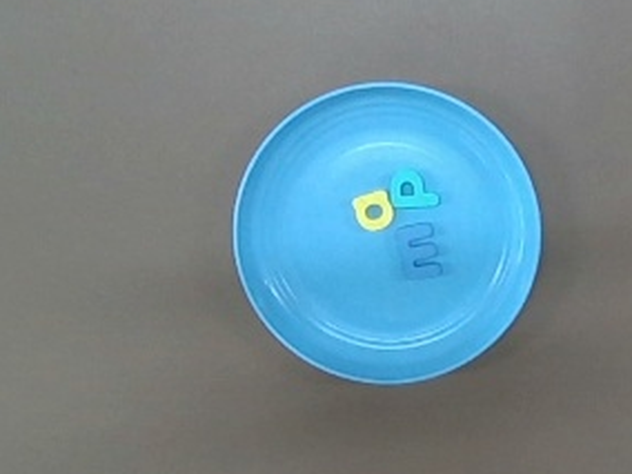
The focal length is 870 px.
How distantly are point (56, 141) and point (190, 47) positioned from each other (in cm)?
10.9

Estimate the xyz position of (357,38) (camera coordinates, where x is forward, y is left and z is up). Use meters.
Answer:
(0.553, -0.028, 0.127)

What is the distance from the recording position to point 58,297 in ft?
2.009

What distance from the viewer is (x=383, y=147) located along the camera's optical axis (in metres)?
0.559

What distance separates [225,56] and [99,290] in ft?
0.592

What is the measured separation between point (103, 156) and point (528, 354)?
0.313m

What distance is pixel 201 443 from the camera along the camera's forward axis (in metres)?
0.620

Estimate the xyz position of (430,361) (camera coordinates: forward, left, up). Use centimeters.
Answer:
(56.6, -7.7, -8.2)

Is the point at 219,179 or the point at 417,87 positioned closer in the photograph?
the point at 417,87

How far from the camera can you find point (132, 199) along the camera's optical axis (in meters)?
0.592

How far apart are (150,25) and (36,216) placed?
0.491 ft

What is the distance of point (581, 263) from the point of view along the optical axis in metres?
0.562

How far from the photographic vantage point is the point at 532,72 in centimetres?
54.2

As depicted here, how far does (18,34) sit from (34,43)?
0.011 m

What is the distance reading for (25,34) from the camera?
58.0 cm

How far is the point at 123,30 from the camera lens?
1.875ft

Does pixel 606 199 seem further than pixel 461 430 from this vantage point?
No

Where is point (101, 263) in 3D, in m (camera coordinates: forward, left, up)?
(0.604, 0.142, -0.018)

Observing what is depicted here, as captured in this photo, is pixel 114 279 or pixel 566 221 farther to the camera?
pixel 114 279

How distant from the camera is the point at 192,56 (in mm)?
569

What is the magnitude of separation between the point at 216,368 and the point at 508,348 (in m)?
0.200
